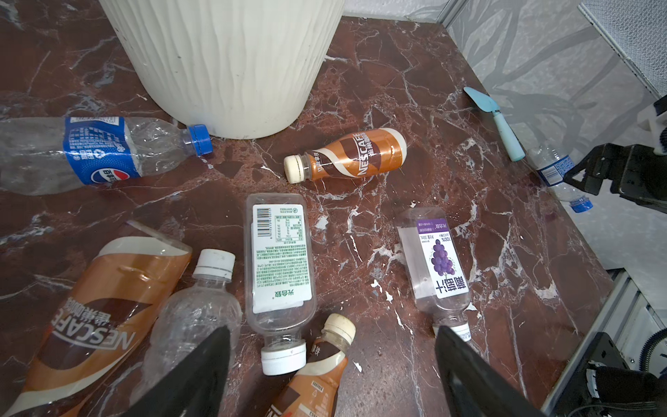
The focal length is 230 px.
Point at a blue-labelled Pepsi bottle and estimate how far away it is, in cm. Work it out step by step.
Position in the image: (59, 154)
Edge pixels: (105, 116), (106, 183)
Apparent span = sqrt((106 - 105)**2 + (183 - 116)**2) = 67 px
Physical span ~ 5.9 cm
Distance = focal length * physical span / apparent span = 230 * 5.9 / 67 = 20.3 cm
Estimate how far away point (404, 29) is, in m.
0.56
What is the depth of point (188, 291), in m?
0.19
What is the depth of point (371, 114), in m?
0.41
